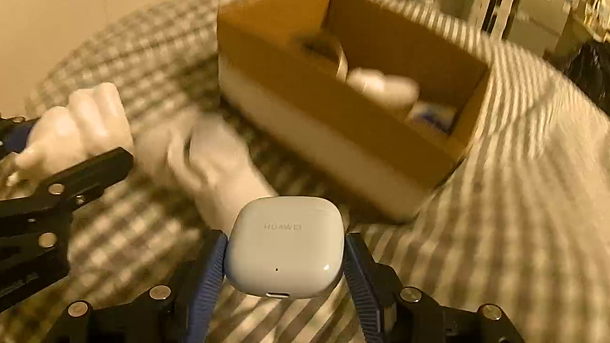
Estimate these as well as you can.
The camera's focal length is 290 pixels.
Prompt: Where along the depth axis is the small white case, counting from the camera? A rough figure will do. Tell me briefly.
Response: It's about 104 mm away.

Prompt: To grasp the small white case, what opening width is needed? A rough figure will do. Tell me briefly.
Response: Around 44 mm, I'd say.

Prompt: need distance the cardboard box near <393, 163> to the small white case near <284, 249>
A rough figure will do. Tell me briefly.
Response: ~118 mm

